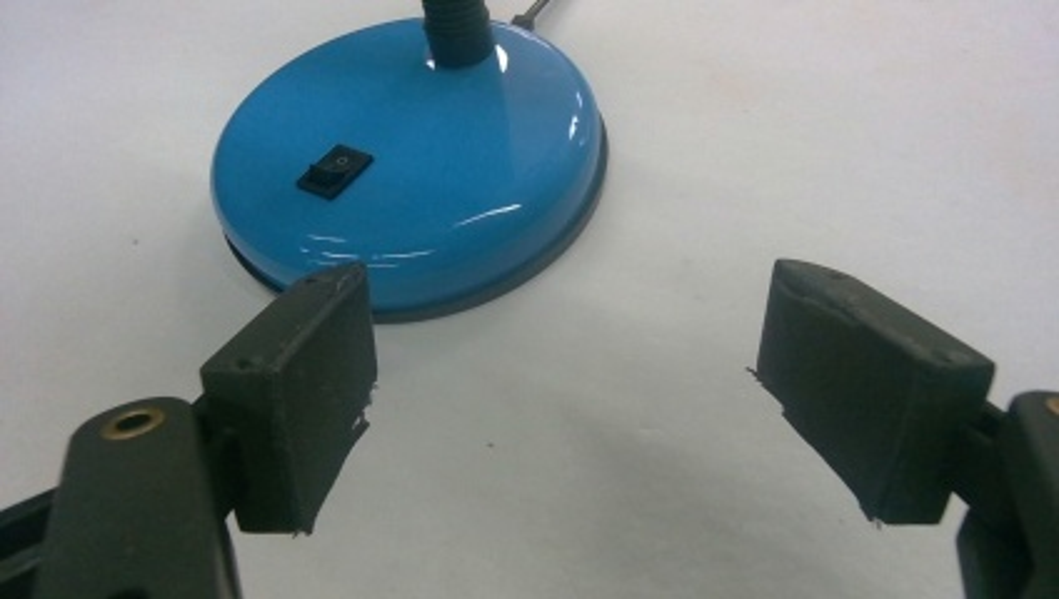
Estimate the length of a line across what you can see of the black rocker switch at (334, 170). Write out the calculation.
Physical span: about 2.0 cm
Opposite edges: (312, 193), (355, 150)
Span in the image = sqrt((355 - 312)^2 + (193 - 150)^2) = 61 px
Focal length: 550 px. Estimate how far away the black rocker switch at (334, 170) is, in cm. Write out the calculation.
Depth = focal length * physical span / span in the image = 550 * 2.0 / 61 = 18.0 cm
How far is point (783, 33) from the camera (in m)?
0.239
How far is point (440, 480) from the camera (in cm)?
14.0
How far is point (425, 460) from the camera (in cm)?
14.3
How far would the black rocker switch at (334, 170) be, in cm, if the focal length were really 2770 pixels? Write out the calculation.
Depth = focal length * physical span / span in the image = 2770 * 2.0 / 61 = 90.8 cm
